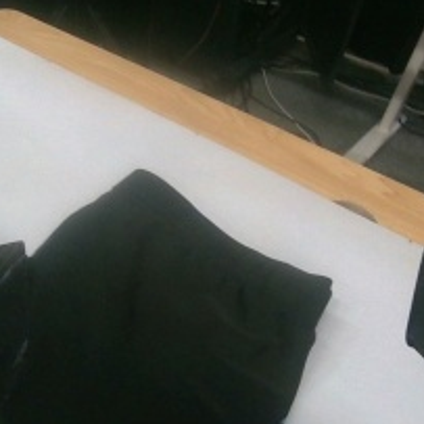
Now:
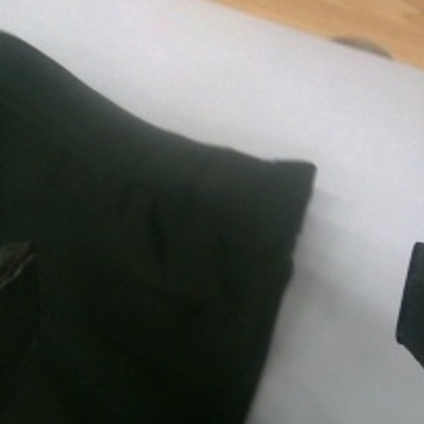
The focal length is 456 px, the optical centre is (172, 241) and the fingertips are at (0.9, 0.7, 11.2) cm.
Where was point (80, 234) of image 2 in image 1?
[195, 301]
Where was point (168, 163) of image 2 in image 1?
[250, 266]
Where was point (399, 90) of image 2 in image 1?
[380, 243]
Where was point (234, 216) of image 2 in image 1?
[288, 301]
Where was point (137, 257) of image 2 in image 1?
[230, 317]
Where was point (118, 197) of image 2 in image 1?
[219, 281]
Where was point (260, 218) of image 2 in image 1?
[303, 304]
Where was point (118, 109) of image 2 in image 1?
[218, 229]
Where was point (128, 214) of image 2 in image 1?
[225, 292]
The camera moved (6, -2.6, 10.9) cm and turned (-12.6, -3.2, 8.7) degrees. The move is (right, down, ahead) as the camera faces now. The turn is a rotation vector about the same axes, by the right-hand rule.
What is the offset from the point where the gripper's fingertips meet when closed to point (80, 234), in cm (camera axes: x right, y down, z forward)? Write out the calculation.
Same point in image 1: (195, 301)
Lens distortion: small
With the camera's turn undone = (195, 301) rotated by (12.6, 3.2, -8.7) degrees = (222, 195)
Shift in x = 222 − 80 = 142 px
Pixels from centre = 222 − 172 = 50 px
Depth = (focal length × move right − pixels from centre × move ahead) ÷ shift = (456 × 6 − 50 × 10.9) ÷ 142 = (2736 − 545) ÷ 142 = 2191 ÷ 142 = 15.4 cm
Right of the camera = (x − centre x) × depth ÷ focal length = (80 − 172) × 15.4 ÷ 456 = -3.1 cm
Down from the camera = (y − centre y) × depth ÷ focal length = (234 − 241) × 15.4 ÷ 456 = -0.2 cm
From the fingertips = (right, down, depth) − fingertips = (-3.1, -0.2, 15.4) − (0.9, 0.7, 11.2) = (-4.0, -0.9, 4.2) cm
If I closed now, would that point be between the fingertips? no
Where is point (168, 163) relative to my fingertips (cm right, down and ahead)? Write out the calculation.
Same point in image 1: (250, 266)
Lens distortion: small
With the camera's turn undone = (250, 266) rotated by (12.6, 3.2, -8.7) degrees = (273, 151)
Shift in x = 273 − 168 = 105 px
Pixels from centre = 273 − 172 = 101 px
Depth = (focal length × move right − pixels from centre × move ahead) ÷ shift = (456 × 6 − 101 × 10.9) ÷ 105 = (2736 − 1100.9) ÷ 105 = 1635.1 ÷ 105 = 15.6 cm
Right of the camera = (x − centre x) × depth ÷ focal length = (168 − 172) × 15.6 ÷ 456 = -0.1 cm
Down from the camera = (y − centre y) × depth ÷ focal length = (163 − 241) × 15.6 ÷ 456 = -2.7 cm
From the fingertips = (right, down, depth) − fingertips = (-0.1, -2.7, 15.6) − (0.9, 0.7, 11.2) = (-1.0, -3.4, 4.4) cm
If I closed now, would that point be between the fingertips? no
